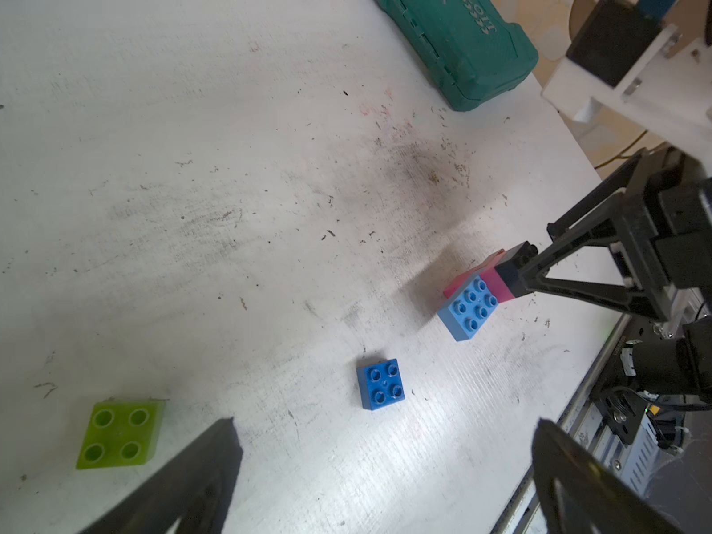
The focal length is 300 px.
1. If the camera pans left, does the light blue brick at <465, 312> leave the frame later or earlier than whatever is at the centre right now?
earlier
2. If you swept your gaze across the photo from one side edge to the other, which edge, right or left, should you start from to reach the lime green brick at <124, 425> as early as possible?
left
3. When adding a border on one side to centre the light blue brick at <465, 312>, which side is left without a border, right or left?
left
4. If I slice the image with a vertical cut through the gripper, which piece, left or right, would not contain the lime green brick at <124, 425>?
right
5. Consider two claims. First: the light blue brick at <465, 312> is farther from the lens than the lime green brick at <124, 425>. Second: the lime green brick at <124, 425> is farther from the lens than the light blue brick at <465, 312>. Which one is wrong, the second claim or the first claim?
the second claim
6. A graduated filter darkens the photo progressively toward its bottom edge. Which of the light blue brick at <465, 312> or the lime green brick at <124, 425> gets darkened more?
the lime green brick
